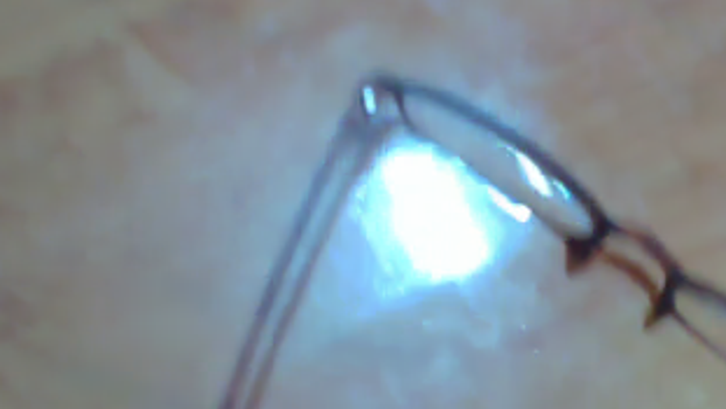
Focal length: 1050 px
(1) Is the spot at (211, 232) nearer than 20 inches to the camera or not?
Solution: yes
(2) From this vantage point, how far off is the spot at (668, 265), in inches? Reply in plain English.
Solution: The depth of the spot at (668, 265) is 9.1 inches.
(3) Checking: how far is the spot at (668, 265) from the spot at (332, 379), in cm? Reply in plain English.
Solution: Measured point to point, the spot at (668, 265) and the spot at (332, 379) are 8.0 centimetres apart.
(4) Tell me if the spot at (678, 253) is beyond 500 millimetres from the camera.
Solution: no
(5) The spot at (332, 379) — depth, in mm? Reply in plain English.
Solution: Relative to the camera, the spot at (332, 379) sits at a depth of 234 millimetres.
